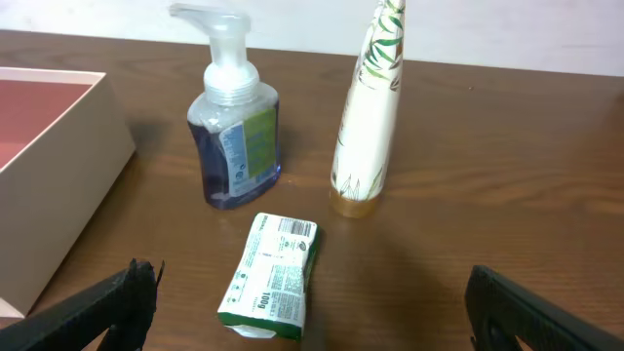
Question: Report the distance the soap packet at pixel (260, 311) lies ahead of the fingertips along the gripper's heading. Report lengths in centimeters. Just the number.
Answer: 7.3

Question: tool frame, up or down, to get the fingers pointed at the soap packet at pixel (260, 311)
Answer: down

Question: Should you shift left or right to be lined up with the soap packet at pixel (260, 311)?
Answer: left

